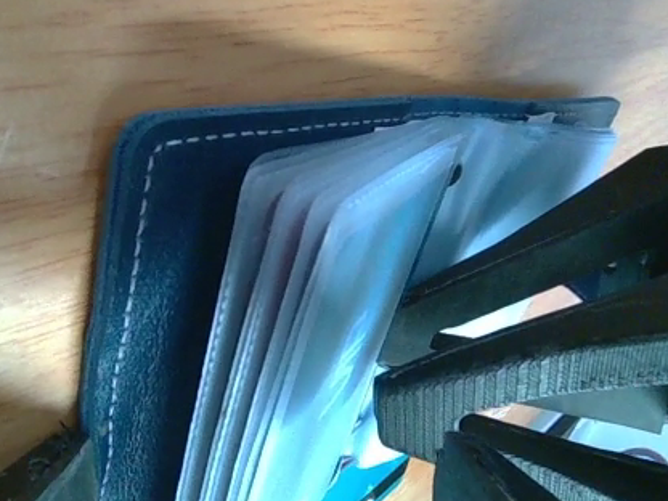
Tell me how far into the scene pixel (79,93) sits, measured from the camera. [centimeters] Just the number.
6.5
How far off is pixel (116,158) from whoever took this picture, in centimeters? Just the number.
7.2
Determine the distance from pixel (116,158) to pixel (79,93). [centimeters] Just the number.
1.0
What distance is pixel (490,0) from the camera at, in centimeters? Just the number.
11.8
From the camera, how far is pixel (297,474), in centimeters? Just the number.
11.9
Estimate how far from the lens pixel (23,257) is. [centimeters] Just the number.
7.0
How far away from the viewer does pixel (501,257) sit, in centimeters? Just the number.
13.7
In this picture, how far from the camera is pixel (293,87), in centimeters? Just the number.
9.0
